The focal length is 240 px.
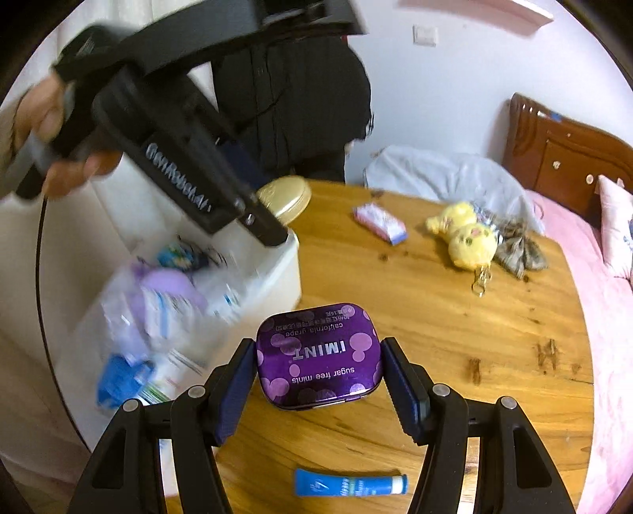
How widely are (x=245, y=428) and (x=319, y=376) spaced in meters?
0.166

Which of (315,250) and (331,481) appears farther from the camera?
(315,250)

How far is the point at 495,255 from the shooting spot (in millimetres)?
307

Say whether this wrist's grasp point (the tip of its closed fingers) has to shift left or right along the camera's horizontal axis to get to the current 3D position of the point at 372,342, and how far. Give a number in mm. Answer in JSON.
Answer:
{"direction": "right", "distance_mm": 23}

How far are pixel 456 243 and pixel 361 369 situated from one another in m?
0.275

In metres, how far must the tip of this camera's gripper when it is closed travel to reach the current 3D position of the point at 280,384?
0.037

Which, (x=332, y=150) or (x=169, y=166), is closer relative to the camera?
(x=169, y=166)

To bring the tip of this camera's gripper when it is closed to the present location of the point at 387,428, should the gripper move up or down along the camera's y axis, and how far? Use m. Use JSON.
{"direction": "down", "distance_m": 0.101}

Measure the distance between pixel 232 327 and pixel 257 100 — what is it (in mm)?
423

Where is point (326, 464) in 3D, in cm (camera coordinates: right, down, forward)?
(0.7, 16.5, 17.5)

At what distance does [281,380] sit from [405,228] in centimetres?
33.1

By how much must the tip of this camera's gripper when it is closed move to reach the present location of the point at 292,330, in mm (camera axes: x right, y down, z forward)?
(-13, -13, -18)

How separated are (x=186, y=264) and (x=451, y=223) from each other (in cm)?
38.5

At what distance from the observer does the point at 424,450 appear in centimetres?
17.0

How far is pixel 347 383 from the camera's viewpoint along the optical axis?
0.098 metres

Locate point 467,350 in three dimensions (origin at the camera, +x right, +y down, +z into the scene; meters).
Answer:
(0.165, 0.079, 0.230)

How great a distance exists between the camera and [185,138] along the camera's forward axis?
0.078 m

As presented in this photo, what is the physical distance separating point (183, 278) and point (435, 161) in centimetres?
71.3

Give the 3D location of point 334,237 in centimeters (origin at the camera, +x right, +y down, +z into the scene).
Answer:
(2.5, -6.6, 38.2)

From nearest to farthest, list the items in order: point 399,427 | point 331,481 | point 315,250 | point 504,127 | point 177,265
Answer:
point 331,481 < point 399,427 < point 177,265 < point 315,250 < point 504,127

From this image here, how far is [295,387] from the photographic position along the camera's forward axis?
0.319 feet

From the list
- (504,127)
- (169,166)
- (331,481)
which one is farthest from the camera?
(504,127)

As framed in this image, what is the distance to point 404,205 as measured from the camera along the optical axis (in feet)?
1.404

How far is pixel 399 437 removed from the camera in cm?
18.4

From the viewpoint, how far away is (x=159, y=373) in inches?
5.81

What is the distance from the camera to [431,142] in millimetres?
804
